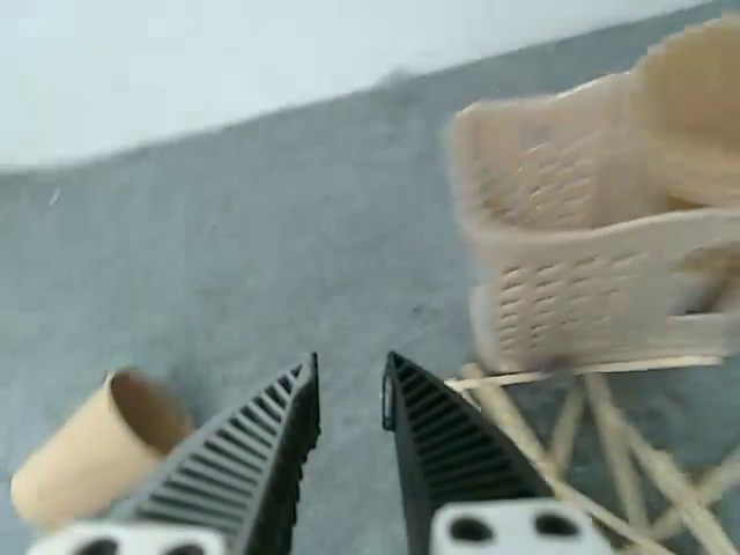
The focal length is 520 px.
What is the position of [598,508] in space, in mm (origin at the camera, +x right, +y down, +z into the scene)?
(122, 119, 269)

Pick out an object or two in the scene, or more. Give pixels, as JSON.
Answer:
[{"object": "basket", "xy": [579, 253]}]

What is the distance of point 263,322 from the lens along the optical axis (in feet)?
1.261

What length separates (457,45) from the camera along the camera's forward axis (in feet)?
1.495

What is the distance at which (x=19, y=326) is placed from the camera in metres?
0.436

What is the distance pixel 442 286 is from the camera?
0.358 m

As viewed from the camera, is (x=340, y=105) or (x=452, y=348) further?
(x=340, y=105)

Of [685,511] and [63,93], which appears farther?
[63,93]

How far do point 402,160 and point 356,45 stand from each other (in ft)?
0.386

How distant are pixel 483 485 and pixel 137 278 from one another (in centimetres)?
40.2

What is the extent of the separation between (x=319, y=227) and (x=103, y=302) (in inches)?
7.35

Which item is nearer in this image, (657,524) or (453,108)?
(657,524)

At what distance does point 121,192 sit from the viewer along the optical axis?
1.566 ft

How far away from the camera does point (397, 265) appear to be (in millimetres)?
376

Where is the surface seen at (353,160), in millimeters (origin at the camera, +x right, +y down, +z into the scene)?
(-5, -95, 432)

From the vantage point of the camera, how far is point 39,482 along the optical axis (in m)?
0.315

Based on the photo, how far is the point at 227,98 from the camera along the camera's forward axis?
1.635 ft

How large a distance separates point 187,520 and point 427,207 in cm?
33.6
